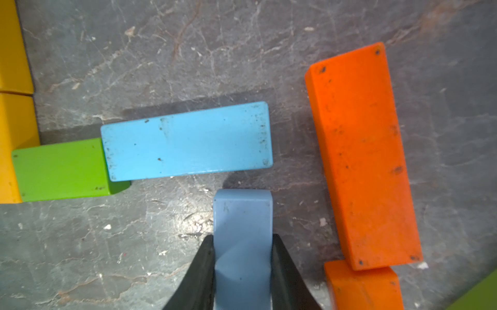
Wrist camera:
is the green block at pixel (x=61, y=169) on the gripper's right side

No

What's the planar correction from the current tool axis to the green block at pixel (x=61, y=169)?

Left 103 millimeters, up 36 millimeters

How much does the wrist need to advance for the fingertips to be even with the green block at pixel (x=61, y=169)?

19 millimeters

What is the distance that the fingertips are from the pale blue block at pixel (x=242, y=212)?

25 millimeters

